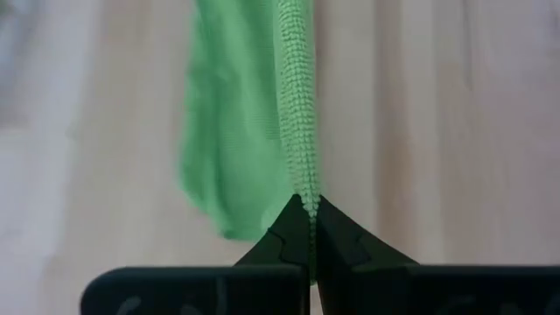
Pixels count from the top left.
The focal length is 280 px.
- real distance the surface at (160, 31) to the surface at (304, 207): 8 inches
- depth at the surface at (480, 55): 8 inches
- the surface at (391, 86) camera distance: 8 inches
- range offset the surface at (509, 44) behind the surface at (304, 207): 5 inches
